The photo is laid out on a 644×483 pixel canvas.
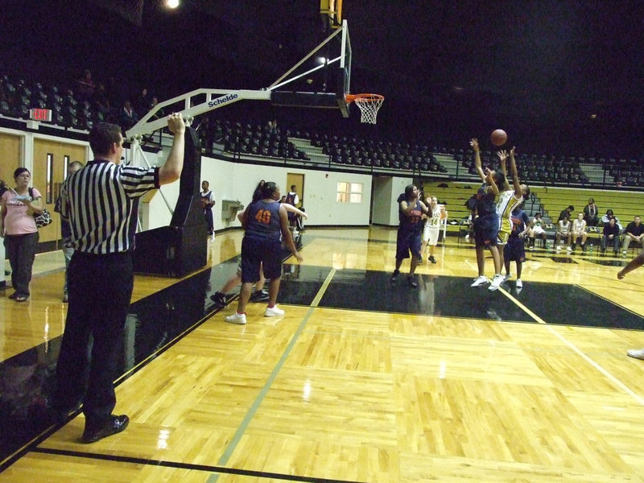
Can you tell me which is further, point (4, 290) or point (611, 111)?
point (611, 111)

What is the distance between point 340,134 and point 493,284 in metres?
18.4

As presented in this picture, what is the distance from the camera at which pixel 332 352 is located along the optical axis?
15.9ft

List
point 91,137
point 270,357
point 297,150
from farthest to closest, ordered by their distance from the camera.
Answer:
1. point 297,150
2. point 270,357
3. point 91,137

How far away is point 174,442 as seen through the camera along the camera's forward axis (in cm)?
300

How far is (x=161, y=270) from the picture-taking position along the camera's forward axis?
8.33 m

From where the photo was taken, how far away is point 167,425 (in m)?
3.22

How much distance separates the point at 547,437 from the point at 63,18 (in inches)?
634

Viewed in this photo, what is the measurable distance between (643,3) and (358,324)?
47.7ft

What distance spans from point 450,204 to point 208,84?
12916 millimetres

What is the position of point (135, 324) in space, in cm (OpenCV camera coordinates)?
(-195, 87, 542)

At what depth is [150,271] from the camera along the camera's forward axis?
8.36 metres

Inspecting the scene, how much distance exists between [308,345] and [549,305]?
14.4ft

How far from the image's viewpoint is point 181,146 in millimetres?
2881

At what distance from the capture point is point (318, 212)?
23.2 metres

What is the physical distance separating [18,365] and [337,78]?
710 centimetres

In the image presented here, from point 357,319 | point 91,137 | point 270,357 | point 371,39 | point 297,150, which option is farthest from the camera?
point 297,150

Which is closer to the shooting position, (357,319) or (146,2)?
(357,319)

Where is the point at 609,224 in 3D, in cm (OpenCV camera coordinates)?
(1006, -60, 1811)

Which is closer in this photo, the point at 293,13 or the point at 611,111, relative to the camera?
the point at 293,13

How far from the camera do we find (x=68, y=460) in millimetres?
2744

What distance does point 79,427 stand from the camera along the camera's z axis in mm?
3141

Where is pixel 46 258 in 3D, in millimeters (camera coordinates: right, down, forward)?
(-5254, 314, 9875)
